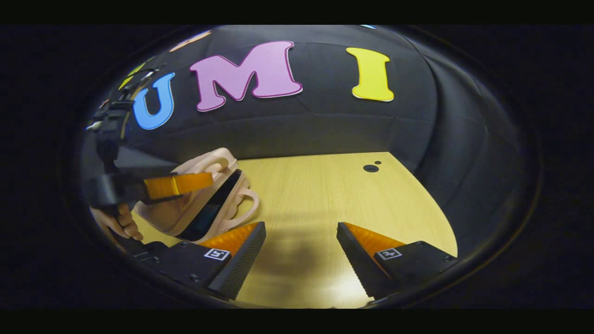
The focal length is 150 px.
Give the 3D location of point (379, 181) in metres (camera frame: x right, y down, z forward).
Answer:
(0.254, 0.036, 0.407)

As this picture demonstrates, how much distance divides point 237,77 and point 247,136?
249 millimetres

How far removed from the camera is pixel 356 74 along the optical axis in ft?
1.184

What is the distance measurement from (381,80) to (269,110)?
16.61 inches

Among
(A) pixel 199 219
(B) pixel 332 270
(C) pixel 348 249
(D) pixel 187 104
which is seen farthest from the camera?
(D) pixel 187 104

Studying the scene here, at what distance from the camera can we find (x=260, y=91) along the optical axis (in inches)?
15.34

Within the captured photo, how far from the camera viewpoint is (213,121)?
0.445 metres

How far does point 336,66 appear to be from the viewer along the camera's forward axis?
347 mm

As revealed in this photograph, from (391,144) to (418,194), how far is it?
1.013 ft

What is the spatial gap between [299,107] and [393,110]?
370mm

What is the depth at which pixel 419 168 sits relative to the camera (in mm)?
597

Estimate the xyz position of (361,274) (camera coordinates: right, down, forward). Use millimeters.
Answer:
(47, 88, 75)

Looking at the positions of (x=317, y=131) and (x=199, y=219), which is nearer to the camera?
(x=199, y=219)

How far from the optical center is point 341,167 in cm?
49.8

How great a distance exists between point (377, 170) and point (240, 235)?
18.95 inches

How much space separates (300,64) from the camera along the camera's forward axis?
0.341m

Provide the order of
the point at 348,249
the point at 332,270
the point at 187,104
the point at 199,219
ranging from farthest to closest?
the point at 187,104 > the point at 199,219 > the point at 332,270 > the point at 348,249

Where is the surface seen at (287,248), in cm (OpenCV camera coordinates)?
(-2.2, 17.9, 25.9)

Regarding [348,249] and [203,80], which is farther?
[203,80]

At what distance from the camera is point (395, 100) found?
1.344 feet

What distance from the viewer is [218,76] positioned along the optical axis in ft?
1.099

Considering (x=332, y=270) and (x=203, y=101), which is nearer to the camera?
(x=332, y=270)

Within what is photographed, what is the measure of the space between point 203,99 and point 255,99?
0.194 m
